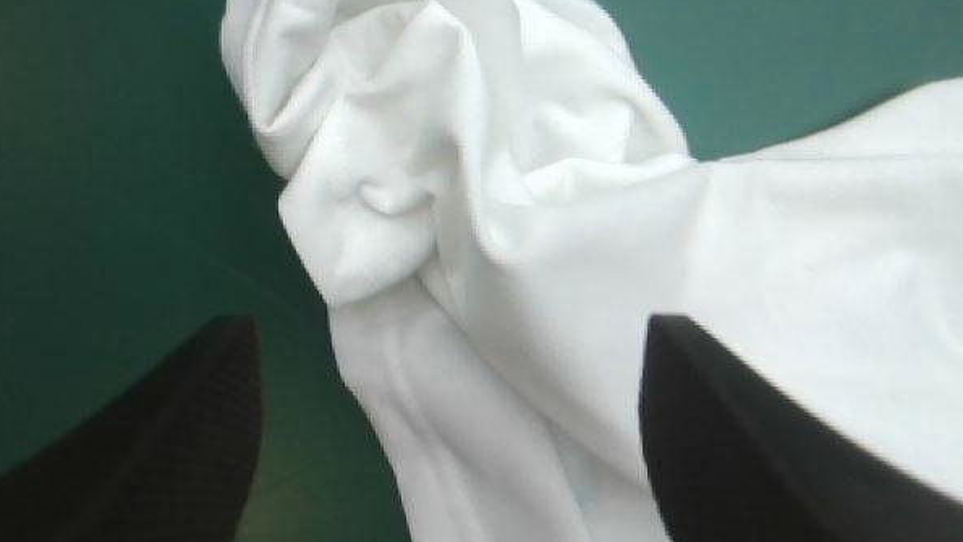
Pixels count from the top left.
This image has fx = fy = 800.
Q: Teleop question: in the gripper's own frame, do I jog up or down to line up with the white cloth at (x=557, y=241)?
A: Down.
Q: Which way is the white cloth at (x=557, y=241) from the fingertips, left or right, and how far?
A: Right by 1.2 in.
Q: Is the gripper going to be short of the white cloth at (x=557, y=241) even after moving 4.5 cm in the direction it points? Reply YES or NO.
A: YES.
